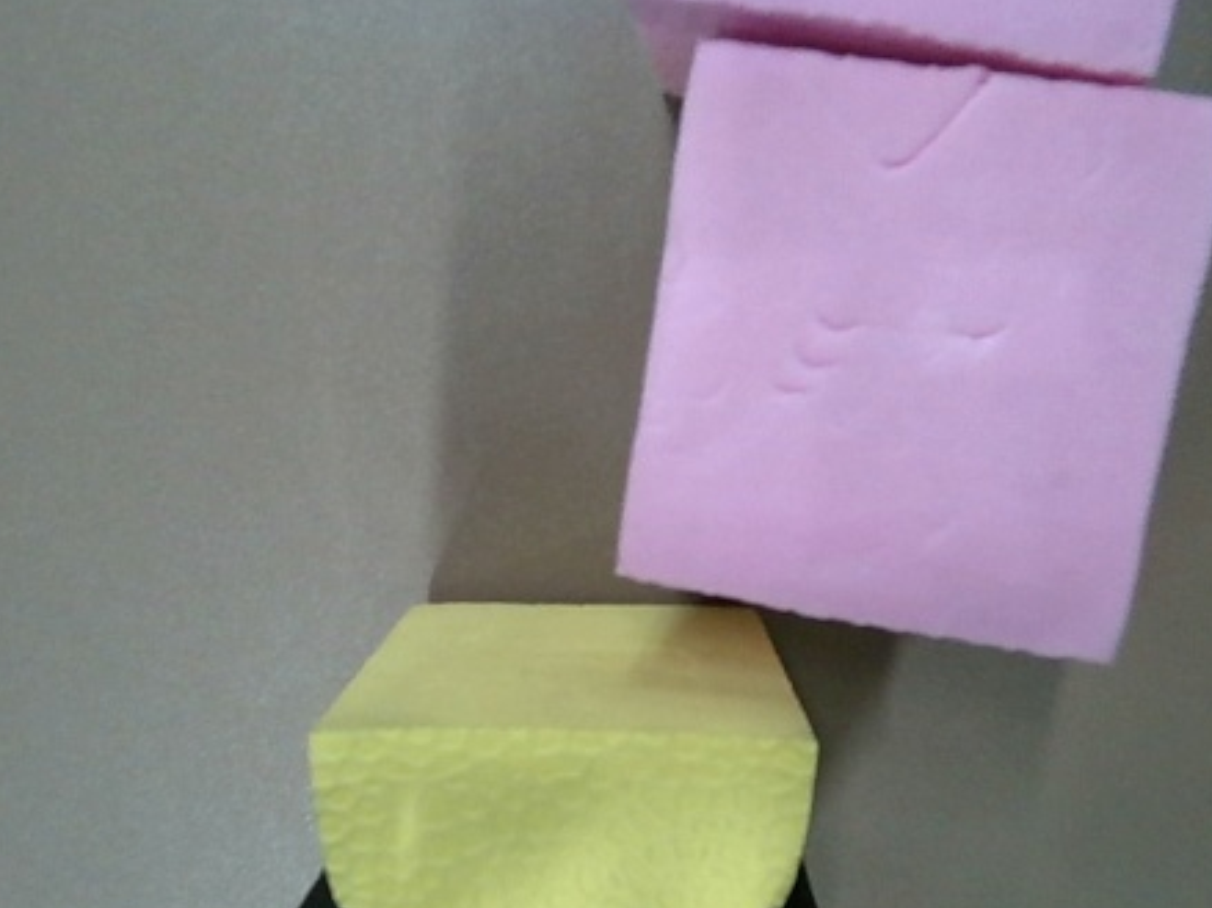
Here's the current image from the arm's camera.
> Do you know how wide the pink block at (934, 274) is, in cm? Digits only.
5.8
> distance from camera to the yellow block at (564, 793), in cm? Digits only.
12.3
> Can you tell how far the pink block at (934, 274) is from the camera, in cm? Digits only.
11.9
